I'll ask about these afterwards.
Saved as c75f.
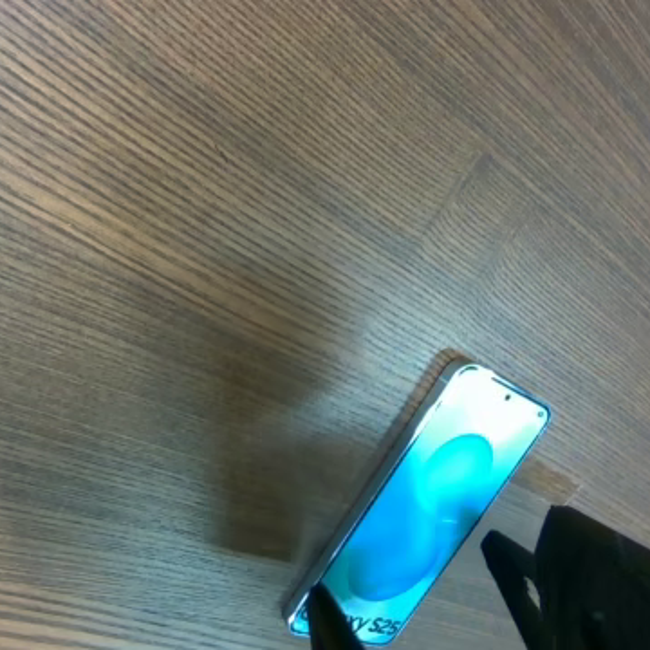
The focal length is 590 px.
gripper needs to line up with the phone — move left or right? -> right
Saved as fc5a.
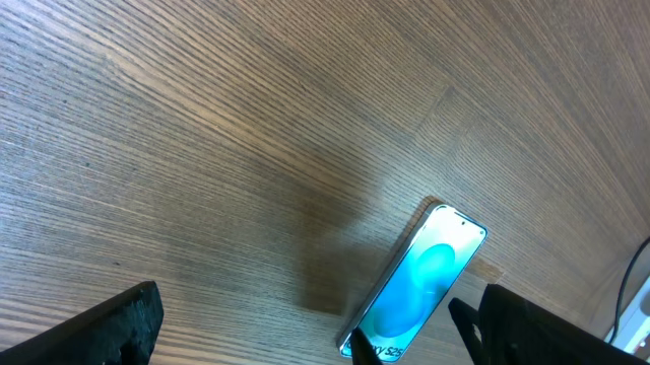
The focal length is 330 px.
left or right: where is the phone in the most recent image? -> right
